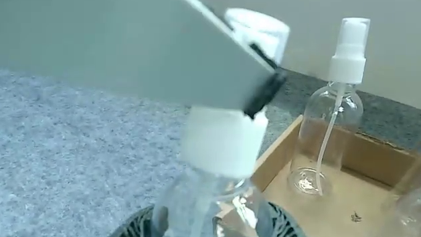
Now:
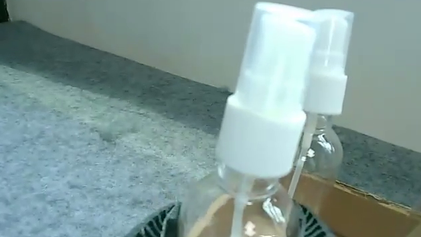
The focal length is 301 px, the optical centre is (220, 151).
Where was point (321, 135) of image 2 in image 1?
[348, 97]
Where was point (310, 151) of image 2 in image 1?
[340, 108]
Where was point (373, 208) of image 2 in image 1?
[389, 152]
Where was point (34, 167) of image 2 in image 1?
[143, 125]
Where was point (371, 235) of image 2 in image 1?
[387, 173]
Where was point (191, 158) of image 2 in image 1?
hidden
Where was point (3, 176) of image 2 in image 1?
[125, 131]
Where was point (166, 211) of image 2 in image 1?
on the gripper
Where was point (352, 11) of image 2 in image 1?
out of view
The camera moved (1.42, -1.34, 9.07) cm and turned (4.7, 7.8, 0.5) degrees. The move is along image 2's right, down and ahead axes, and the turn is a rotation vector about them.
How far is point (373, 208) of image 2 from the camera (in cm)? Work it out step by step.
Match in image 1: (389, 152)
Lens distortion: small
Corrected for the turn = (389, 152) rotated by (-4.7, -7.8, -0.5) degrees = (339, 175)
Parallax in x = 339 − 373 = -34 px
Pixels from centre = 339 − 220 = 119 px
Depth = (focal length × move right − pixels from centre × move ahead) ÷ parallax = (301 × 1.42 − 119 × 9.07) ÷ (-34) = (427.42 − 1079.33) ÷ (-34) = -651.91 ÷ (-34) = 19.2 cm
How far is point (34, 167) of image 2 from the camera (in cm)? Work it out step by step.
Match in image 1: (143, 125)
Lens distortion: small
Corrected for the turn = (143, 125) rotated by (-4.7, -7.8, -0.5) degrees = (98, 150)
Parallax in x = 98 − 34 = 64 px
Pixels from centre = 98 − 220 = -122 px
Depth = (focal length × move right − pixels from centre × move ahead) ÷ parallax = (301 × 1.42 − (-122) × 9.07) ÷ 64 = (427.42 − (-1106.54)) ÷ 64 = 1533.96 ÷ 64 = 24.0 cm
